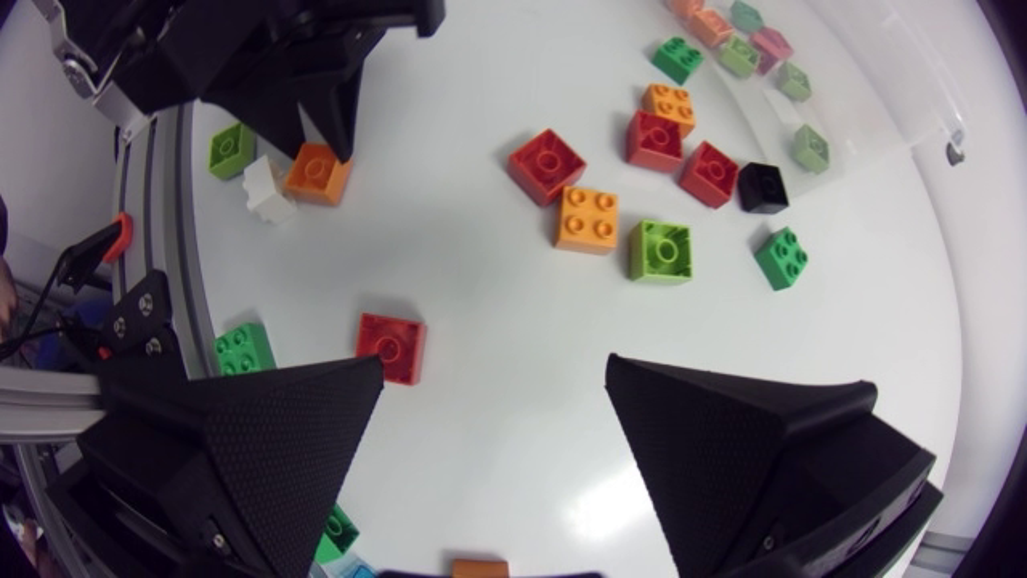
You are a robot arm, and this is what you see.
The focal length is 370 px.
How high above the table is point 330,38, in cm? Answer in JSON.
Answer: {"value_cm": 10.8}
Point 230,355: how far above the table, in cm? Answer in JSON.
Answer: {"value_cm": 1.9}
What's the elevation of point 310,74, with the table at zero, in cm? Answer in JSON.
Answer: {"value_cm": 9.4}
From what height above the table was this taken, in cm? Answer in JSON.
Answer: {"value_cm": 19.9}
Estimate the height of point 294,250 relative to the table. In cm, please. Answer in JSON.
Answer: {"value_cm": 0.0}
